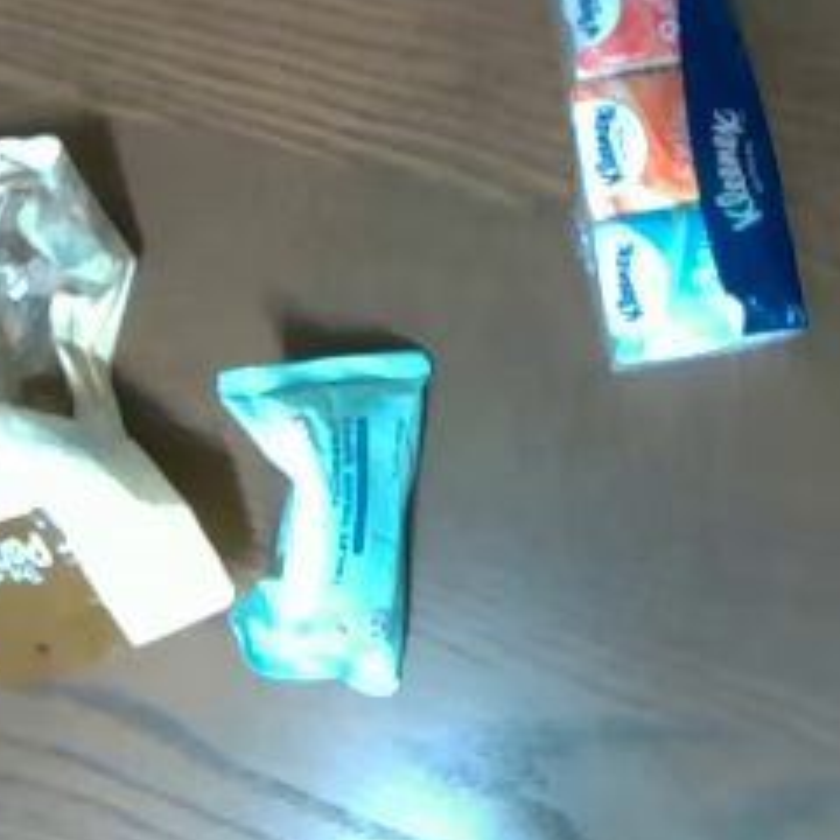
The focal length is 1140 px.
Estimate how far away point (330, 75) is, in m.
0.495
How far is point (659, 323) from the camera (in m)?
0.410
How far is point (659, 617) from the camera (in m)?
0.446
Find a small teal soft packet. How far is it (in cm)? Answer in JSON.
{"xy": [330, 414], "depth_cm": 42.1}
